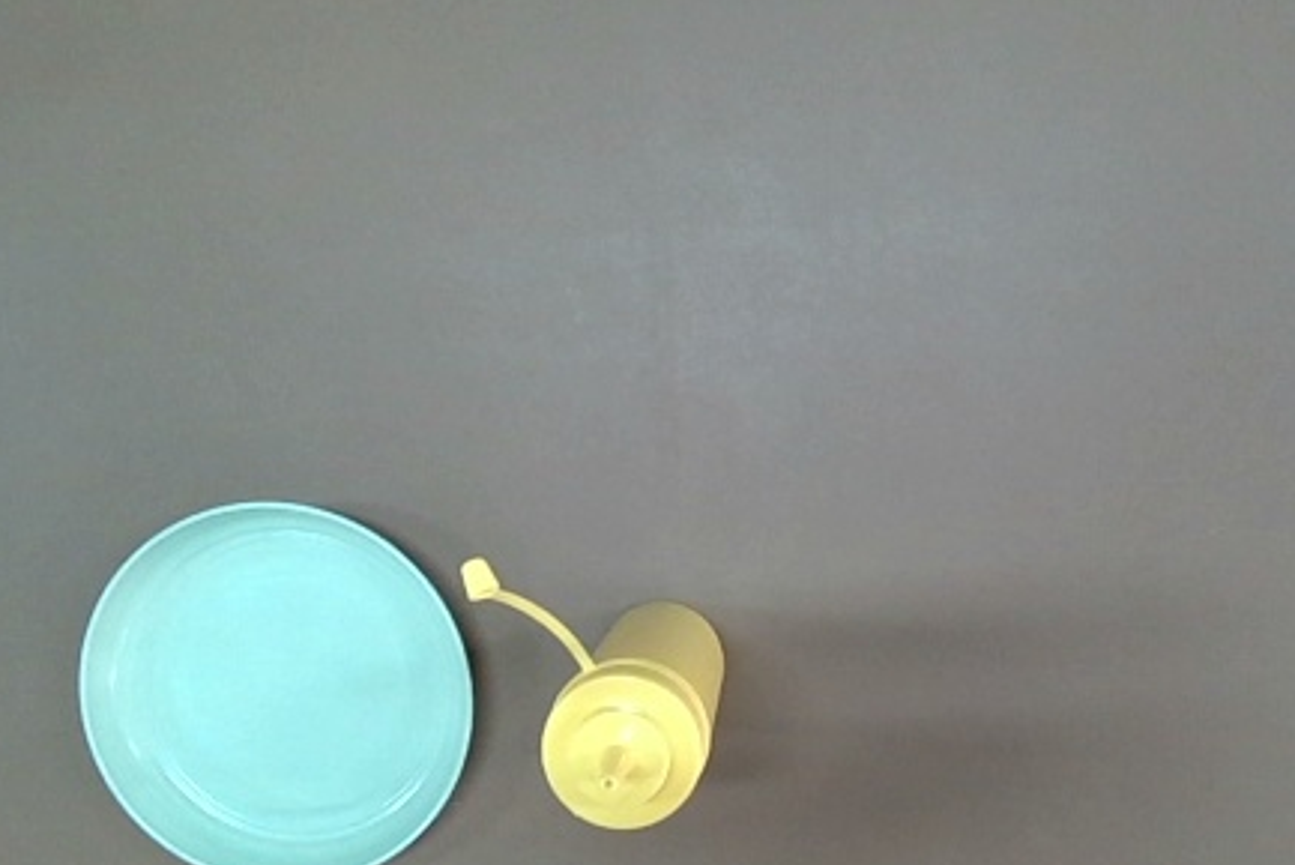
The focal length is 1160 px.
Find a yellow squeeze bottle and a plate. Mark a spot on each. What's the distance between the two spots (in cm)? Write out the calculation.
Yellow squeeze bottle: at (632, 728), depth ≈ 43.2 cm
Plate: at (273, 677), depth ≈ 59.3 cm
Gap across the image ≈ 20.6 cm
Depth gap = 59.3 - 43.2 = 16.1 cm
Total distance = √(gap across the image² + depth gap²) = √(20.6² + 16.1²) = 26.1 cm
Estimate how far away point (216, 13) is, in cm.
56.2
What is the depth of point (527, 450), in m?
0.59
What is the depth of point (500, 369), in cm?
58.3
